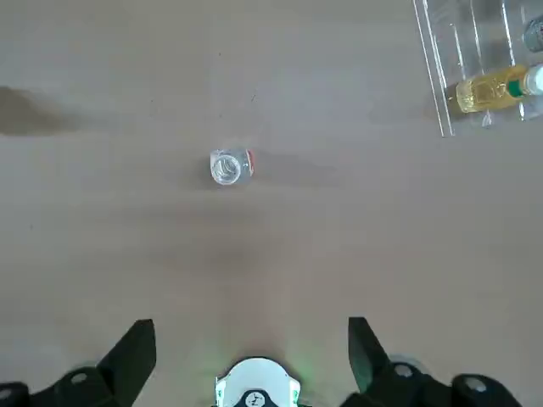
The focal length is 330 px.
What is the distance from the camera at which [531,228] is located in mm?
678

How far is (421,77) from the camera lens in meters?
0.622

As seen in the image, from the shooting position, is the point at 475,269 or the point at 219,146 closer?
the point at 219,146

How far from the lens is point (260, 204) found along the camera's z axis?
2.189 feet

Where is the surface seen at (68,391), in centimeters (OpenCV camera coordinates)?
(-5.6, 5.2, 9.0)

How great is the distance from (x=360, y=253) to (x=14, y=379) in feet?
2.676

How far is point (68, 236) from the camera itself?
675 mm

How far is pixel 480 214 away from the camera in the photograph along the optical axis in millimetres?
672

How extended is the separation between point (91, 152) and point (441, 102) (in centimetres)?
69.1

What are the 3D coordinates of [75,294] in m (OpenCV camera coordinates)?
(-0.423, 0.192, 0.699)

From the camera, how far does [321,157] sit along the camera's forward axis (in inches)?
25.61

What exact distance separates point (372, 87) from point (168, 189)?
0.445 metres

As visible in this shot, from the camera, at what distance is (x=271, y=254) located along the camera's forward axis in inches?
27.05

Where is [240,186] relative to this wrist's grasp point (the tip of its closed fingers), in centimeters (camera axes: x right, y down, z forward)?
(-5.6, -9.1, 50.5)

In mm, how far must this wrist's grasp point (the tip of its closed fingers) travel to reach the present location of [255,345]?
627

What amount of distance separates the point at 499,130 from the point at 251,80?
494 mm

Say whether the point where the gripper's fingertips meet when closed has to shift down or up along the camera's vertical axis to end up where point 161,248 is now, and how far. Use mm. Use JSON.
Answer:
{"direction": "down", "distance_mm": 35}

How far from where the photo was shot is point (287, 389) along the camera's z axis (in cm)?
70.1

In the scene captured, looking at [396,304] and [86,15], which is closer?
[86,15]

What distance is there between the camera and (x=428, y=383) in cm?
9.5

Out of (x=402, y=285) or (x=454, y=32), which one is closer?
(x=454, y=32)

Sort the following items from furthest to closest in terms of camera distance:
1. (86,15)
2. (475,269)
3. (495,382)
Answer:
1. (475,269)
2. (86,15)
3. (495,382)

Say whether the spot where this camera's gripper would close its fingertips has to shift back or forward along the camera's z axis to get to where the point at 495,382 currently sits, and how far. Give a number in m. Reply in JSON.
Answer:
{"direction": "back", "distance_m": 0.066}

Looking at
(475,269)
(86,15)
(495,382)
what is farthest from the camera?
(475,269)

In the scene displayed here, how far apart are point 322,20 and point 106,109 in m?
0.443

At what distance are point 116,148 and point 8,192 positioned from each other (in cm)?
24.3

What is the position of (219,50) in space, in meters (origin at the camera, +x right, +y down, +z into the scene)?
(-0.100, -0.290, 0.612)
